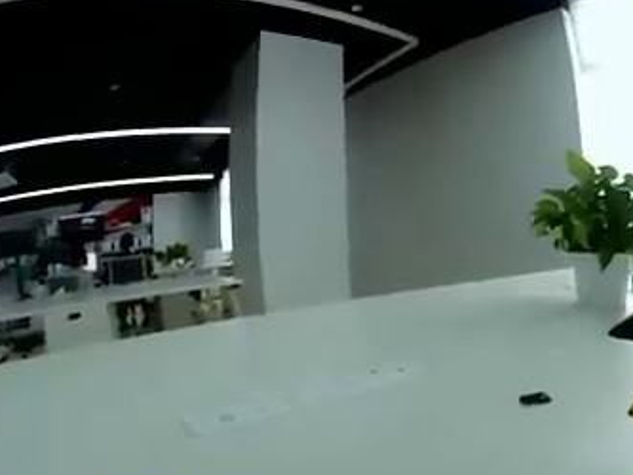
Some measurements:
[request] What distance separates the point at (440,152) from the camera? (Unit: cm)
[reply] 293.5 centimetres.
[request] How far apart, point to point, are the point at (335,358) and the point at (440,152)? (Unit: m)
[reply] 2.686 metres.
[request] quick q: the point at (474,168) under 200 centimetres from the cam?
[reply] No.
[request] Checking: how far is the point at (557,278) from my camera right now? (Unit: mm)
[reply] 1278 millimetres.
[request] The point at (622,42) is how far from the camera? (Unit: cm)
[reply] 167.2 centimetres.
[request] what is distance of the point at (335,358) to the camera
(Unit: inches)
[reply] 21.3 inches.
